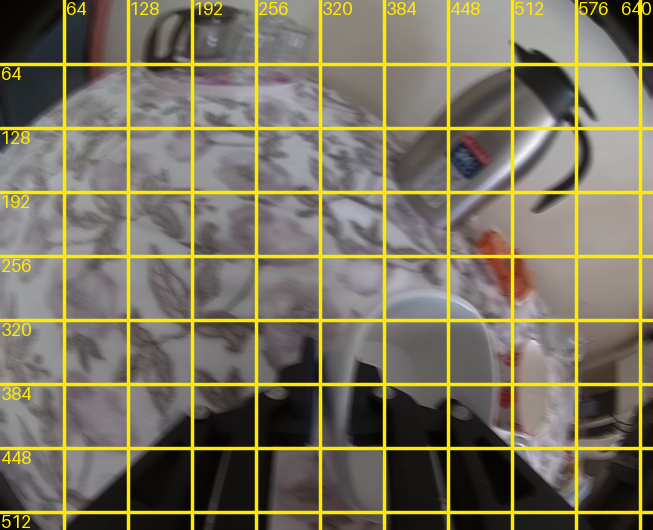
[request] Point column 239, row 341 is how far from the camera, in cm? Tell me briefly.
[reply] Close to 15.5 cm.
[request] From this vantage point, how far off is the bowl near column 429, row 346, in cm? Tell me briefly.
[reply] The depth is 15.1 cm.
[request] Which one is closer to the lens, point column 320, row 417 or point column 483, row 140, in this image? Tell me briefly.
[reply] I'd say point column 320, row 417.
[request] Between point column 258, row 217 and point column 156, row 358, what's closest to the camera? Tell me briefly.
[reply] Point column 156, row 358 is closer.
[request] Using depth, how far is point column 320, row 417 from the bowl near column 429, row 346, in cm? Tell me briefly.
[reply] The distance is about 9.0 cm.
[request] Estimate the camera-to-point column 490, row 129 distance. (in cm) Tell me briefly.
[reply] Looks like 18.0 cm.
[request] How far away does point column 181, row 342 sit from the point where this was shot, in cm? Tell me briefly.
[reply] 13.9 cm or so.
